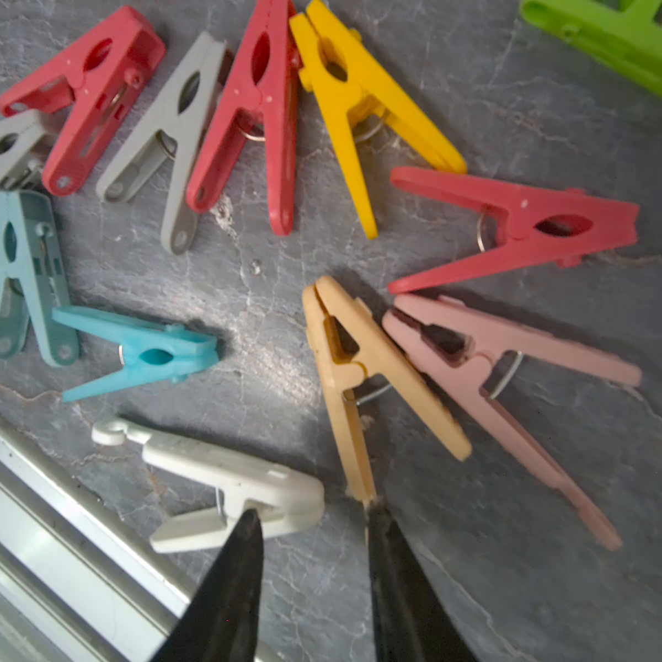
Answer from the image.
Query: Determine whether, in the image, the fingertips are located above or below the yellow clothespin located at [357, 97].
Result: In the image, the fingertips are below the yellow clothespin located at [357, 97].
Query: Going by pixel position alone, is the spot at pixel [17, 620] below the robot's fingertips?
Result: Yes.
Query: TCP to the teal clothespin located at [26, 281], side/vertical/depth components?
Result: That's 3.6 inches left, 1.8 inches up and 2.0 inches forward.
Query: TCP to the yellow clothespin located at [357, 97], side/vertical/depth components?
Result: That's 0.4 inches right, 3.6 inches up and 1.7 inches forward.
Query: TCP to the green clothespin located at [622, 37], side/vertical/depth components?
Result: That's 2.7 inches right, 4.1 inches up and 1.5 inches forward.
